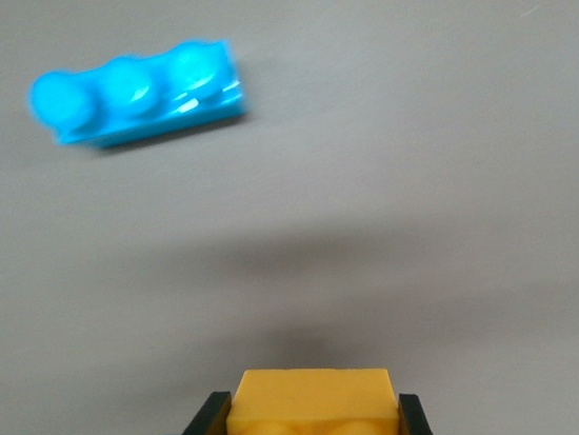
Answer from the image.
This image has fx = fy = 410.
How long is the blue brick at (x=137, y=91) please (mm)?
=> approx. 94 mm
